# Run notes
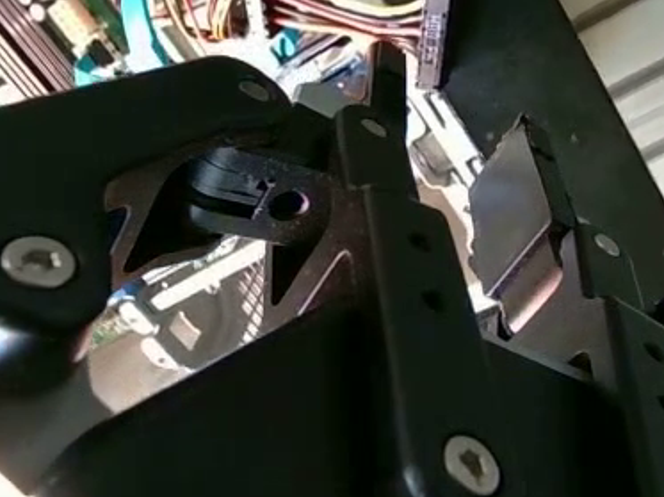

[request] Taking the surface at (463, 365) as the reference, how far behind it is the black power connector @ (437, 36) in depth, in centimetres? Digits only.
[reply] 7.4
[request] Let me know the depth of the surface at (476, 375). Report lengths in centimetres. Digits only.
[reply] 7.7
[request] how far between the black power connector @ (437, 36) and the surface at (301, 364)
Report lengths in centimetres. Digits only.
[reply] 9.8
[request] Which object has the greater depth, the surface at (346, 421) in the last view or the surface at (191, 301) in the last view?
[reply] surface at (191, 301) in the last view
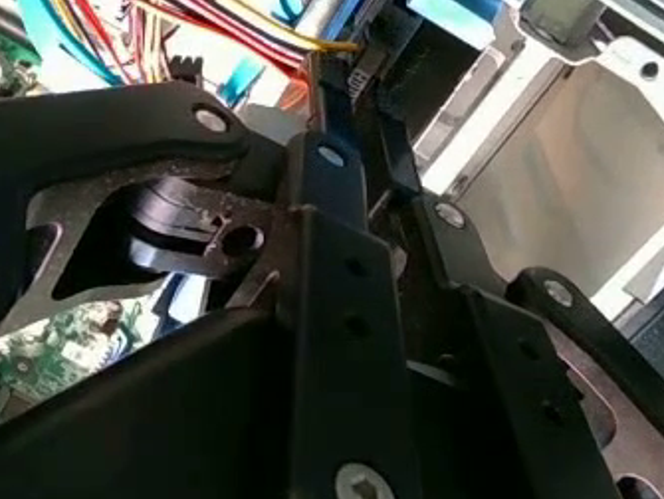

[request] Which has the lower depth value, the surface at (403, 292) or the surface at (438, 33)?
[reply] surface at (403, 292)
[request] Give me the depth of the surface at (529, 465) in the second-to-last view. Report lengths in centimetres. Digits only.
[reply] 7.8
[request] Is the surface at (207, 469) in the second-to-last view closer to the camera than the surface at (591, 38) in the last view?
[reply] Yes
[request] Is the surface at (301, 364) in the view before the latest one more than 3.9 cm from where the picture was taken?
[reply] Yes
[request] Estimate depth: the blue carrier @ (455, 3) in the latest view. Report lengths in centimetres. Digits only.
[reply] 13.6
